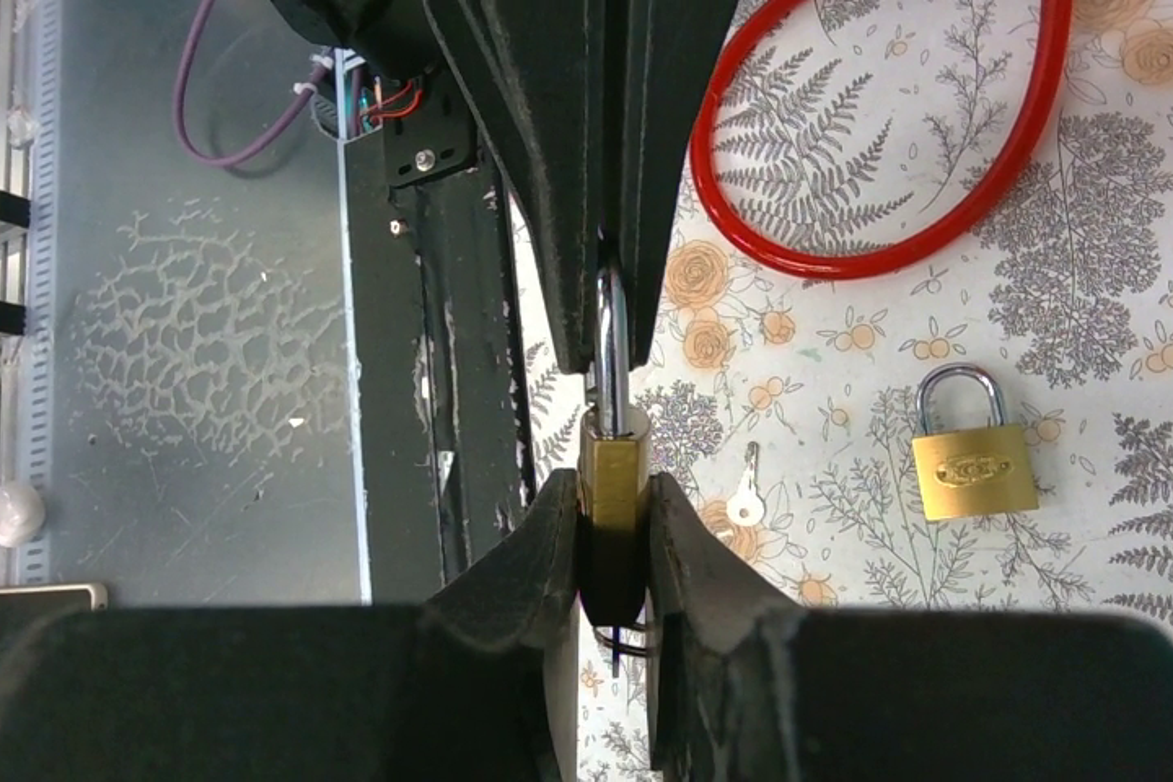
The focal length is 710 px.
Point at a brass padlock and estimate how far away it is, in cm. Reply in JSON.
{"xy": [976, 479], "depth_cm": 31.7}
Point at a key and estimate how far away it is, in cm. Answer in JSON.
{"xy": [745, 509], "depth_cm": 37.3}
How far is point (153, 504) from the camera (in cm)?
54.5
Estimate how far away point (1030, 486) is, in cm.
31.1
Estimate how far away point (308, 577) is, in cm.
47.6
